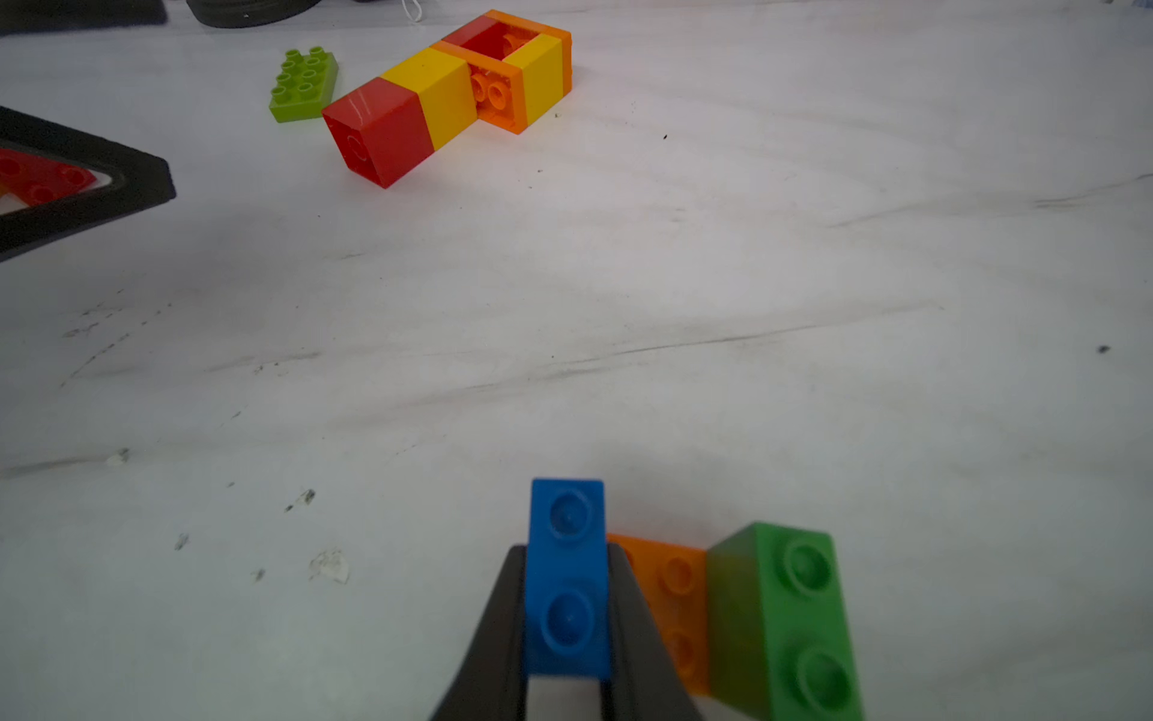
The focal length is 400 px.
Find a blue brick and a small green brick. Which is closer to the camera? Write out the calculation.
Blue brick: at (566, 564), depth ~ 7.6 cm
Small green brick: at (306, 81), depth ~ 25.8 cm
Compare the depths: 7.6 < 25.8
Closer to the camera: blue brick
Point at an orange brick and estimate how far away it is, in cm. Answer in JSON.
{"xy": [666, 566], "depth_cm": 10.7}
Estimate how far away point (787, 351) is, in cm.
16.0
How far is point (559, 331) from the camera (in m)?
0.17
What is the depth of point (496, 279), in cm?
18.3
